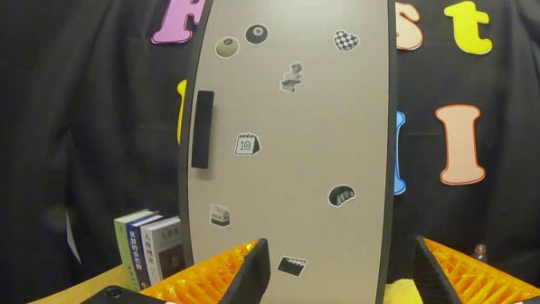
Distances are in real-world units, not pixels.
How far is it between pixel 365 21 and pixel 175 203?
33.31 inches

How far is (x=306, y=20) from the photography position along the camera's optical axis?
501 mm

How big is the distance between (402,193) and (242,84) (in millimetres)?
724

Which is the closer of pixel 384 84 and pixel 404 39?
pixel 384 84

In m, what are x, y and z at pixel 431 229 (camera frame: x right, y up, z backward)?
(0.552, -0.334, -0.914)

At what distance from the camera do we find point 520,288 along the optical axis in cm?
7.2

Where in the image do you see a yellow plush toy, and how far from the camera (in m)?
(403,303), 0.547 m

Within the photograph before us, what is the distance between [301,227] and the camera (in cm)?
51.6

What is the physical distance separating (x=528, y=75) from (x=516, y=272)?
2.901 ft

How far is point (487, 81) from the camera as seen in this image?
88.7 cm

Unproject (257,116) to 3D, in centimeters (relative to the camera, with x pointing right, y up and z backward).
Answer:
(-2.3, 7.0, -51.6)

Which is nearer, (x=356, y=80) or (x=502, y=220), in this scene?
(x=356, y=80)

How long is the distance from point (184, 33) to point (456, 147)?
1.113 m

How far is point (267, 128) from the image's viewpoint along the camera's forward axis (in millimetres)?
515

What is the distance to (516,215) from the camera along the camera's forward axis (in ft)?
2.495

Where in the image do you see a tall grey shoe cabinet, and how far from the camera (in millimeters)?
[296,142], 510 millimeters

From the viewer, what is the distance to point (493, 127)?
0.872 m

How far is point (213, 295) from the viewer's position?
0.347 ft

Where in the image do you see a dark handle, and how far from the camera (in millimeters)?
(202, 128), 505 millimeters
